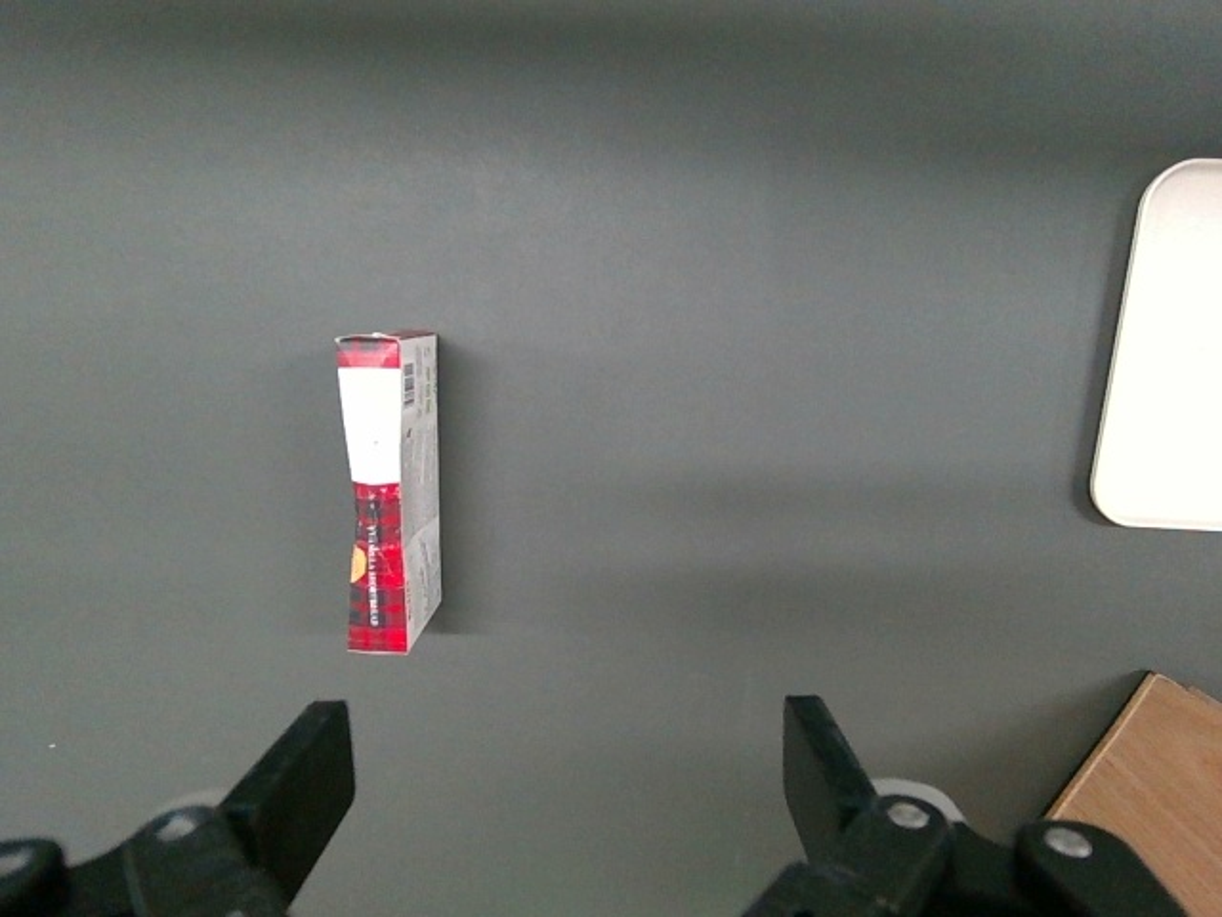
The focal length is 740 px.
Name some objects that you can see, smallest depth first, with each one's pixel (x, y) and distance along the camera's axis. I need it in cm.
- red and white box: [386, 381], 42.6 cm
- brown wooden block: [1154, 780], 52.7 cm
- white tray: [1158, 463], 53.5 cm

